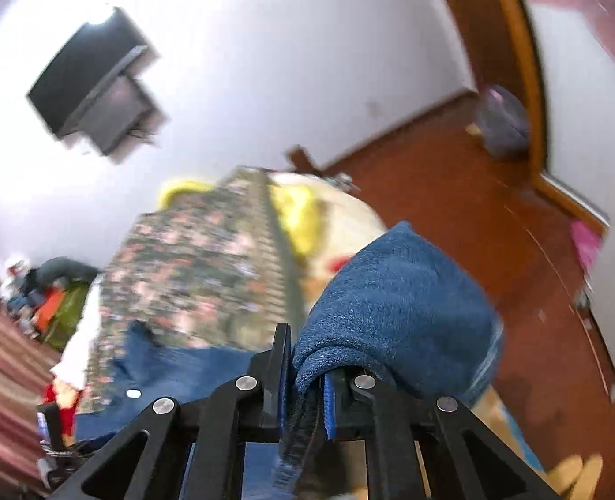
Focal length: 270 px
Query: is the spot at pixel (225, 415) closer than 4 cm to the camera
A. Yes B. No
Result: B.
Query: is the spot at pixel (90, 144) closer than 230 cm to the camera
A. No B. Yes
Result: B.
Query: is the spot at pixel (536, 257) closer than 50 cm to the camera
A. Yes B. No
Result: B.
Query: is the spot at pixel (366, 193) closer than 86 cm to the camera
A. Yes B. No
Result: B.
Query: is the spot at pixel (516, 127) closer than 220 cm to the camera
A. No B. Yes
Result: B.
